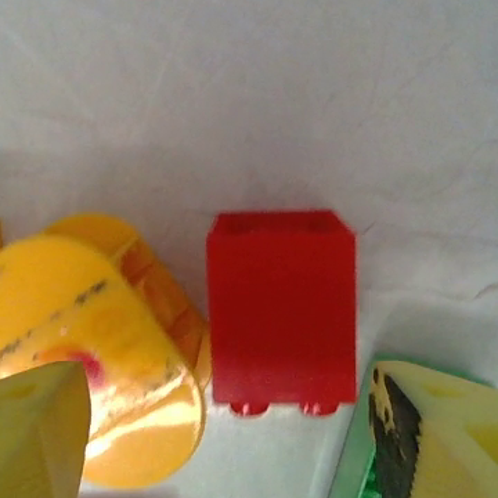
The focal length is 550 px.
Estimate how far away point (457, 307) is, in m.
0.15
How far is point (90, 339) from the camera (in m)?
0.12
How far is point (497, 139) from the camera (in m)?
0.14
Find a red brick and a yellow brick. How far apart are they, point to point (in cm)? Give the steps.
Red brick: at (284, 309), depth ≈ 11.7 cm
Yellow brick: at (96, 350), depth ≈ 11.8 cm
Offset across the image ≈ 4.2 cm
Depth offset = 11.8 - 11.7 = 0.1 cm
Total distance = √(offset across the image² + depth offset²) = √(4.2² + 0.1²) = 4.2 cm
